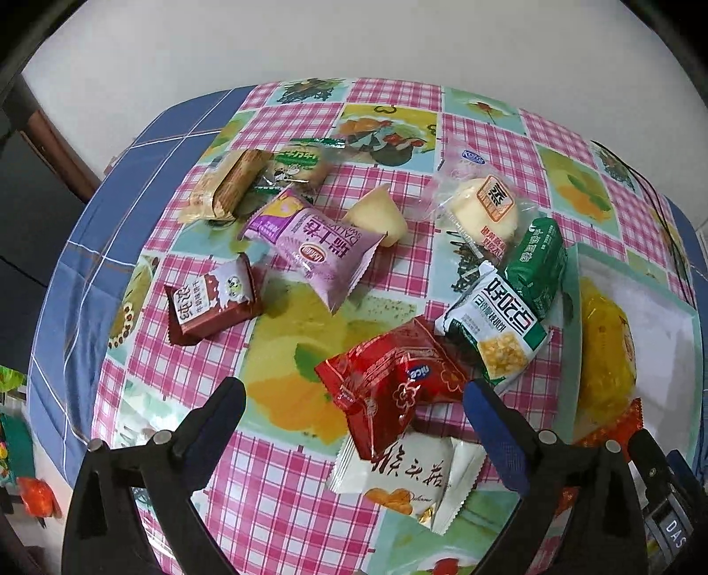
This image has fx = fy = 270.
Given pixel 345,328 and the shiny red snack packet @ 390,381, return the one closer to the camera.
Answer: The shiny red snack packet @ 390,381.
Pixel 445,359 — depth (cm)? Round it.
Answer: About 15 cm.
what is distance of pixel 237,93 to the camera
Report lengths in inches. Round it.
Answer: About 13 in.
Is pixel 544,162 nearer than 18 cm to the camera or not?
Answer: No.
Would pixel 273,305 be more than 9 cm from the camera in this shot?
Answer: Yes.
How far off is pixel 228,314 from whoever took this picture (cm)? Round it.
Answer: About 18 cm.
